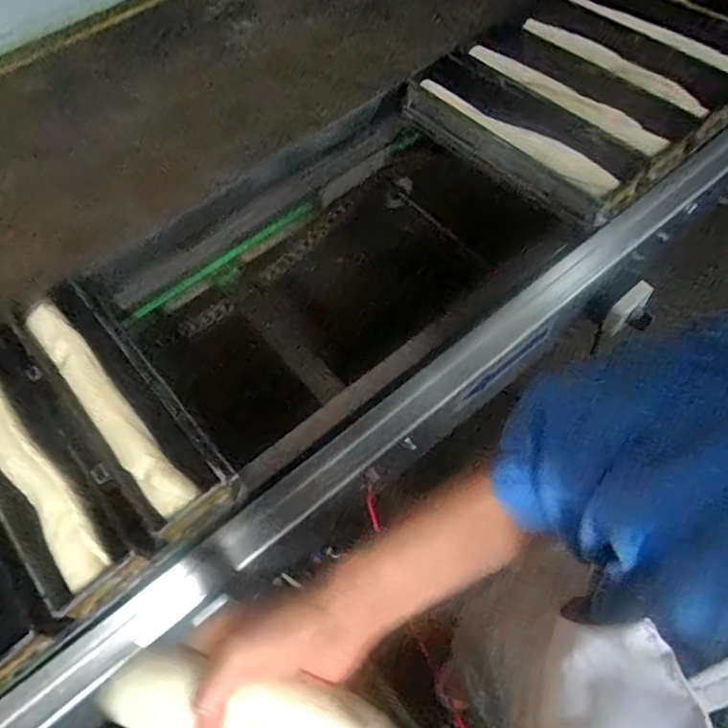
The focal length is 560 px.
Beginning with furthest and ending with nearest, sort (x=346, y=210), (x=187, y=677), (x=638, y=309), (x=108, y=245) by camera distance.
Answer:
(x=108, y=245)
(x=346, y=210)
(x=638, y=309)
(x=187, y=677)

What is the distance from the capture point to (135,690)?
1.135 ft

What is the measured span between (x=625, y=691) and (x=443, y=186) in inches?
28.73

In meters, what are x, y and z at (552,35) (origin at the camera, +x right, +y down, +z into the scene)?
(0.297, -0.517, 0.888)

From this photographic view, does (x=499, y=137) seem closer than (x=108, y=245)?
Yes

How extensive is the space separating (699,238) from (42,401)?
94.2 centimetres

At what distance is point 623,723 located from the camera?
0.273 metres

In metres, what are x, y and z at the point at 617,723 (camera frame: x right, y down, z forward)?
(0.124, 0.177, 0.277)

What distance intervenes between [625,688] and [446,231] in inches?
29.72

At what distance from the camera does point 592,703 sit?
0.956 ft

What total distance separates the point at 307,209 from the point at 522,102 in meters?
0.368

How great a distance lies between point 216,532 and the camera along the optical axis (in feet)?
2.039

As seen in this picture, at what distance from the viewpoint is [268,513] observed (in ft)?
2.118

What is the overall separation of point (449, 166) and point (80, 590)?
714mm

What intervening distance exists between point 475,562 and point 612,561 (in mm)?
119

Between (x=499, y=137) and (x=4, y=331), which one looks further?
(x=499, y=137)

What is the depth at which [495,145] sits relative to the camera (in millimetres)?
804

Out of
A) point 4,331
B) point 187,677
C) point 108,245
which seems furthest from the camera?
point 108,245

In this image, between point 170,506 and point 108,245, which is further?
point 108,245

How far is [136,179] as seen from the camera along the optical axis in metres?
1.594

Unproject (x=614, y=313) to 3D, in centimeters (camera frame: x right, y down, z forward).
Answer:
(34.9, -7.0, 78.5)

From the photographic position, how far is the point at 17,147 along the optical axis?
5.944 feet

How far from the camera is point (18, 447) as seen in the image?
0.658 meters
